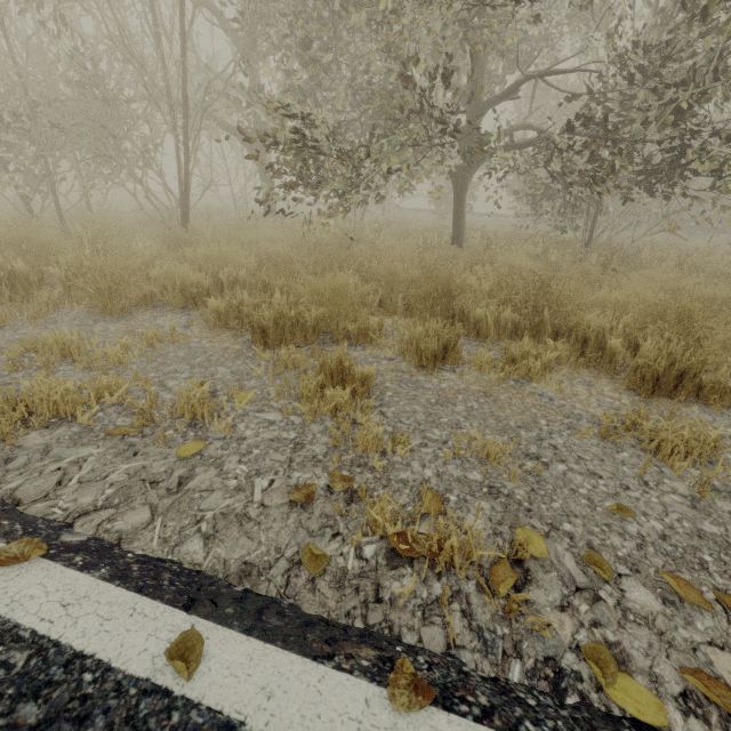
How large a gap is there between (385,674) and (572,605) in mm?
715

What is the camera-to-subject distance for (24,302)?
12.0ft

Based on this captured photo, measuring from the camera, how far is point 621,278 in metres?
6.38

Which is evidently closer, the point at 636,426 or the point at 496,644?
the point at 496,644

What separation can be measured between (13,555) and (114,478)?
0.52 meters

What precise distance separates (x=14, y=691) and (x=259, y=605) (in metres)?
0.55

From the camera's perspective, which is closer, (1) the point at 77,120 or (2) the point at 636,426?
(2) the point at 636,426

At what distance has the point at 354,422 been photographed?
7.18 ft

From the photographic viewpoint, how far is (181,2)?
5953 millimetres

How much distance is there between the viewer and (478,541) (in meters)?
1.46

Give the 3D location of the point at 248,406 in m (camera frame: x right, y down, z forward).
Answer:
(-0.73, 0.25, 2.28)

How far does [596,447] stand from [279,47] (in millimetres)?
9488

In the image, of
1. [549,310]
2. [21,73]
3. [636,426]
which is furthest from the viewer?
[21,73]

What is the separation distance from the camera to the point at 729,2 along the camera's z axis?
4.47 m

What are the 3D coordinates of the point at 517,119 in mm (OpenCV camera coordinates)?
(6721, -10849, 16109)

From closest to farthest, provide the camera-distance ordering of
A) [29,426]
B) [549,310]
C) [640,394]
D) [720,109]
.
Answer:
[29,426] < [640,394] < [549,310] < [720,109]

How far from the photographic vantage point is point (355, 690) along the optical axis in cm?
87

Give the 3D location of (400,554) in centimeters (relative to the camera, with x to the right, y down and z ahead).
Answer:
(13, 71, 137)

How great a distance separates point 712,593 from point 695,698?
1.53 feet

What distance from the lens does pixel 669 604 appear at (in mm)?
1266

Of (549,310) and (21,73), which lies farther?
(21,73)

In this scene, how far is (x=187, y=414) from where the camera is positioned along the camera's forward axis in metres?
2.16

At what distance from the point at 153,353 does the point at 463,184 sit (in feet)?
23.9
